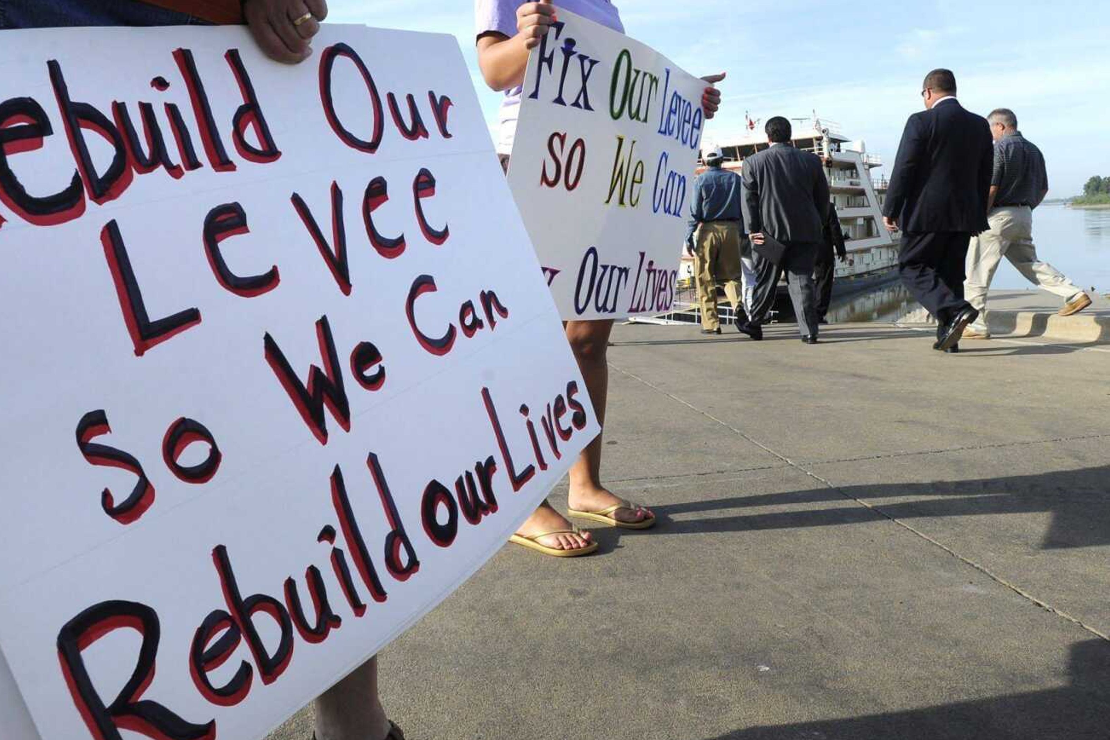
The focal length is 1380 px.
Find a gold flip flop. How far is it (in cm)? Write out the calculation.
Pixel: (611, 517)
Edges: (567, 510), (656, 522)
Size in pixels = √((656 - 567)² + (522 - 510)²) = 90 px
Real size ≈ 25.2 cm
Distance = focal length × real size / size in pixels = 1380 × 25.2 / 90 = 386.4 cm
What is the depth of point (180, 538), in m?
2.29
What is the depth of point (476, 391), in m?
2.59
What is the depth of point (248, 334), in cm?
238.0
